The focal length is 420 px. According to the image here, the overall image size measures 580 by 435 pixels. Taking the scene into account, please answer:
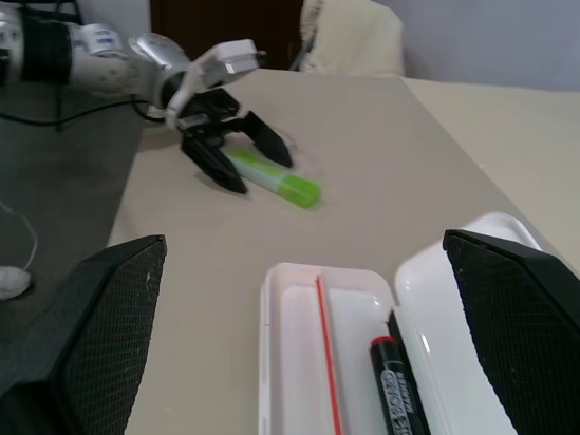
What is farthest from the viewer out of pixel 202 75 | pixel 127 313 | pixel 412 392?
pixel 202 75

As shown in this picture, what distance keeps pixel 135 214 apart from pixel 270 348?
0.17 metres

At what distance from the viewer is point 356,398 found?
0.797 feet

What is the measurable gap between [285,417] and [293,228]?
0.529 ft

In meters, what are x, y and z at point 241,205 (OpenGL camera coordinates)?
(-0.044, 0.011, -0.375)

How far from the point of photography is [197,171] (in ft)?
1.33

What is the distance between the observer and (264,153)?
16.74 inches

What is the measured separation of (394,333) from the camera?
0.28 metres

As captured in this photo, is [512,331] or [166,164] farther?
[166,164]

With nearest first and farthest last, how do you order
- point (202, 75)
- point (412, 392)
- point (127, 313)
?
point (127, 313)
point (412, 392)
point (202, 75)

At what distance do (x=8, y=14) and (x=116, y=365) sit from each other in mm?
376

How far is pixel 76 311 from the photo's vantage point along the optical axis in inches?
2.42

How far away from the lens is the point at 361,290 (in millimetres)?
303

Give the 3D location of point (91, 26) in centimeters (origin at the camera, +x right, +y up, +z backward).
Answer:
(-18.1, 17.4, -36.8)

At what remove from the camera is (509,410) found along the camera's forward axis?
77mm

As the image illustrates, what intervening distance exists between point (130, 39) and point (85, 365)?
15.99 inches

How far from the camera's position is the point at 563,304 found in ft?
0.22

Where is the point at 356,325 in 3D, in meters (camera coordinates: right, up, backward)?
(0.045, -0.073, -0.283)

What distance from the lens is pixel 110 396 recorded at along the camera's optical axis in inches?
2.62

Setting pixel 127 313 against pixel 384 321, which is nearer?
pixel 127 313

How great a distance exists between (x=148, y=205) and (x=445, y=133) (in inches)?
15.27

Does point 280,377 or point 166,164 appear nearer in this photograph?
point 280,377

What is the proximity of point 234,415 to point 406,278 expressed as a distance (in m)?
0.15
